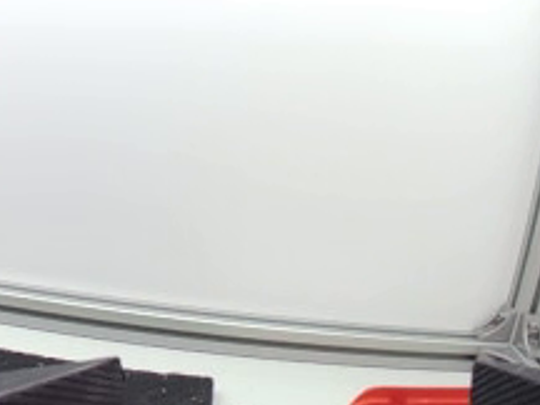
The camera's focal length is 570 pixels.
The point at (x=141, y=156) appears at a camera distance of 617 millimetres.
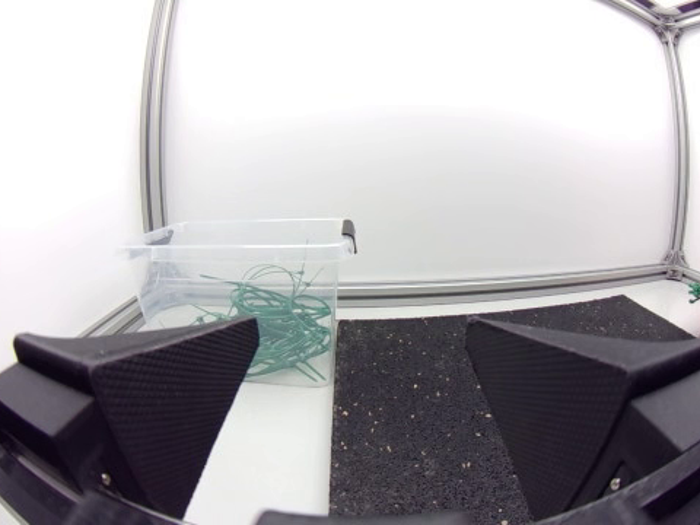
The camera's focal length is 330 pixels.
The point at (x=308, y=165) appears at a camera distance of 587 millimetres.
